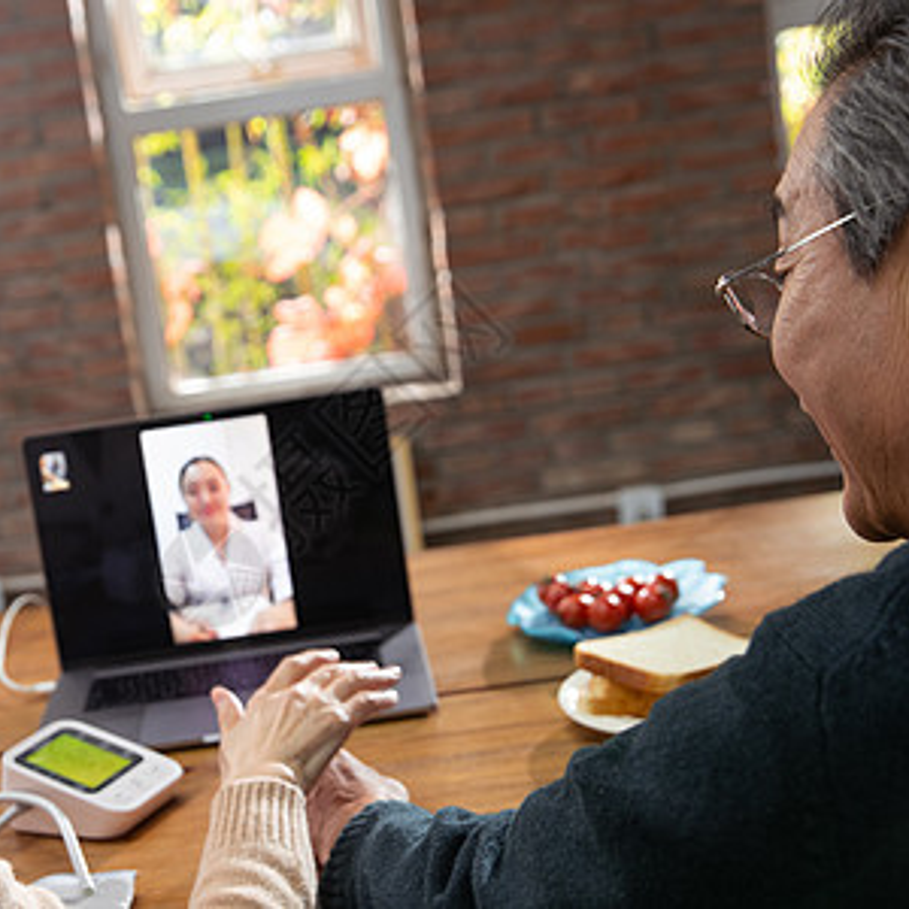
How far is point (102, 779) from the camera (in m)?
1.263
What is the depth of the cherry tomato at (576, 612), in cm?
151.4
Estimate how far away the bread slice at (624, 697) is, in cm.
130.2
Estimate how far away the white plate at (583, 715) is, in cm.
130.8
